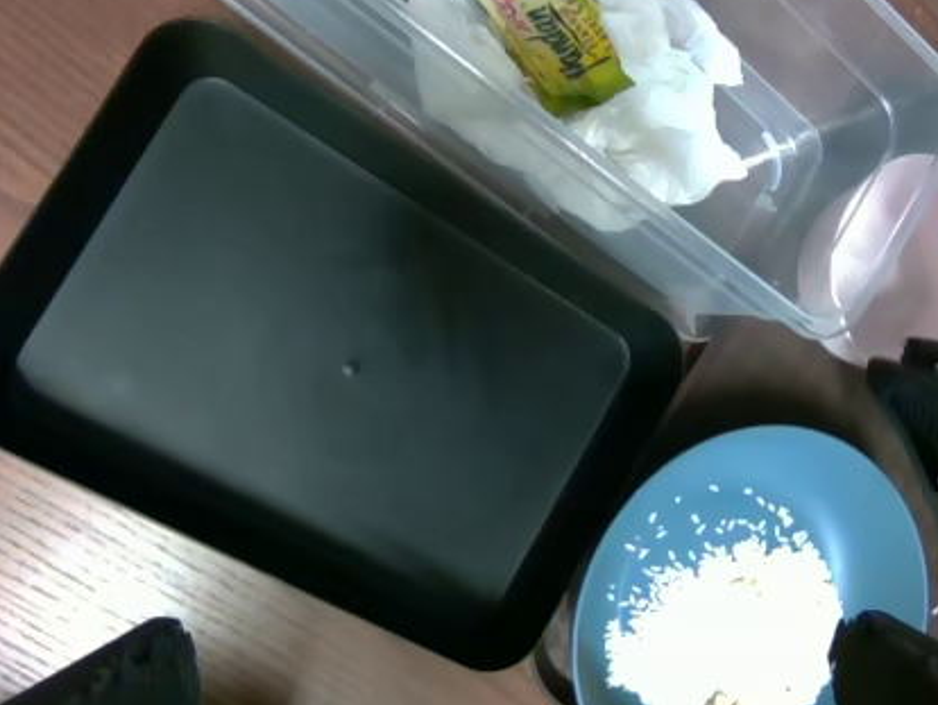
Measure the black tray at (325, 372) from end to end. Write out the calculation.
Real size ≈ 27.6 cm
Edges: (34, 223), (590, 509)
Size in the image = √((590 - 34)² + (509 - 223)²) = 625 px
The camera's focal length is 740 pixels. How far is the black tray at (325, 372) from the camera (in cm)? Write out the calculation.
Depth = focal length · real size / size in the image = 740 · 27.6 / 625 = 32.7 cm
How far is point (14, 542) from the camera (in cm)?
32.0
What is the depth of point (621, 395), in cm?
38.8
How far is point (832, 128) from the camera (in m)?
0.389
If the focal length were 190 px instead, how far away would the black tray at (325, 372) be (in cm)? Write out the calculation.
Depth = focal length · real size / size in the image = 190 · 27.6 / 625 = 8.4 cm
